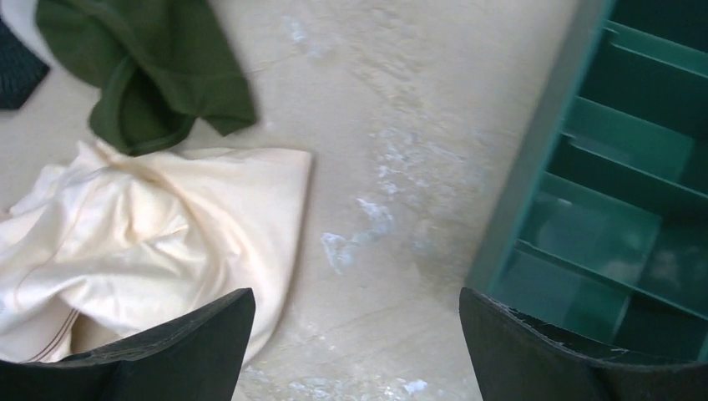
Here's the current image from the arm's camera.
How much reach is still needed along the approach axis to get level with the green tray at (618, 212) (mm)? 97
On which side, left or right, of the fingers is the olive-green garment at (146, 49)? left
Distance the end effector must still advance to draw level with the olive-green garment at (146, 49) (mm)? 140
